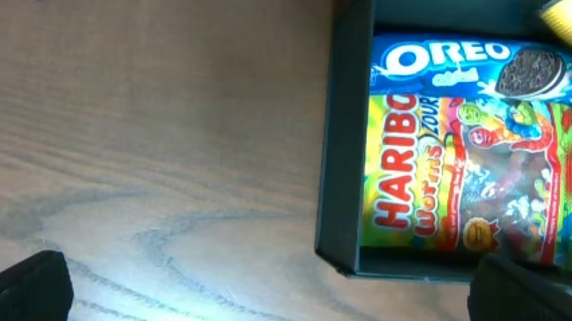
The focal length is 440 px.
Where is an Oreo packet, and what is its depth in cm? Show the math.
Pixel: (434, 66)
Endpoints: (481, 99), (485, 40)
Size in the image = √((485 - 481)² + (99 - 40)²) = 59 px
Actual size ≈ 4.2 cm
Depth = focal length × actual size / size in the image = 440 × 4.2 / 59 = 31.3 cm
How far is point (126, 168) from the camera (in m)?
0.313
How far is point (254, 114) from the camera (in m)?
0.329
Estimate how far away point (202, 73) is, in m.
0.328
